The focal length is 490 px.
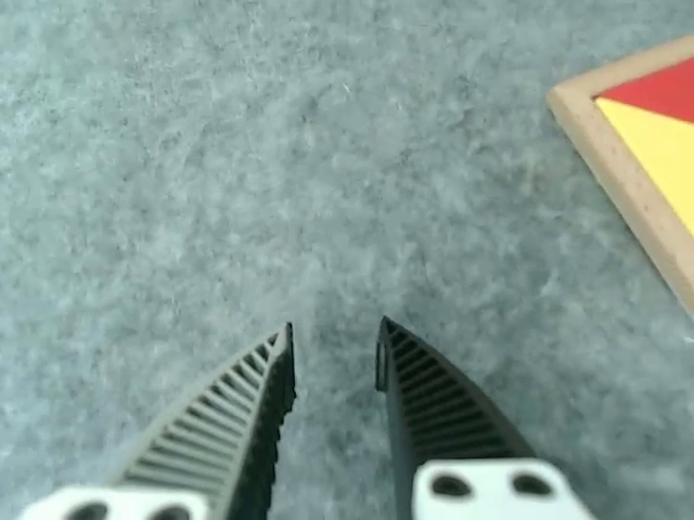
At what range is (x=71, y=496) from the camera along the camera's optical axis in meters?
0.070

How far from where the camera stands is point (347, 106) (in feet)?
0.630

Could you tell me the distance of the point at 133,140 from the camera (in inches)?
7.80

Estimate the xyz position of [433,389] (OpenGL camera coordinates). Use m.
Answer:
(0.018, -0.026, -0.099)

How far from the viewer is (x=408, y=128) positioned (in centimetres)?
18.5

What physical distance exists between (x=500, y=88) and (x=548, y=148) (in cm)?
3.1

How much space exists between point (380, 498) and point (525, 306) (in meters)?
0.075

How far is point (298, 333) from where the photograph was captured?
6.42 inches

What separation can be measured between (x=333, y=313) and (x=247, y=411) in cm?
7.3

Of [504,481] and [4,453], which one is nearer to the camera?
[504,481]

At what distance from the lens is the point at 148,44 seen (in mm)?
215

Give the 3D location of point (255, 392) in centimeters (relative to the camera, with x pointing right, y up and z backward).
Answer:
(-1.8, -2.6, -9.8)

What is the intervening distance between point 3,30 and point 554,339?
27.4 cm

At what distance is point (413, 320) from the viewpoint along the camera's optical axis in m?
0.160

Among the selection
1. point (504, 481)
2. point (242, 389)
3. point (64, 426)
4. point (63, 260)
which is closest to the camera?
point (504, 481)

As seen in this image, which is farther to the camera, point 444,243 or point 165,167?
point 165,167

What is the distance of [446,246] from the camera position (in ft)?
0.550

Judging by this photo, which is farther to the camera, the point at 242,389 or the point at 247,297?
the point at 247,297

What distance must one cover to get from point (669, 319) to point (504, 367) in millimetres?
53

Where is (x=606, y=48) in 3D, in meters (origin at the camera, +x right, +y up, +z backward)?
(0.101, 0.083, -0.189)

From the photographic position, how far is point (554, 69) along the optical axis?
0.188m

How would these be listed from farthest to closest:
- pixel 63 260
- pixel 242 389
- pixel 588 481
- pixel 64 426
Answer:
pixel 63 260, pixel 64 426, pixel 588 481, pixel 242 389

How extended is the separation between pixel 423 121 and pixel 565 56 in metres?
0.061
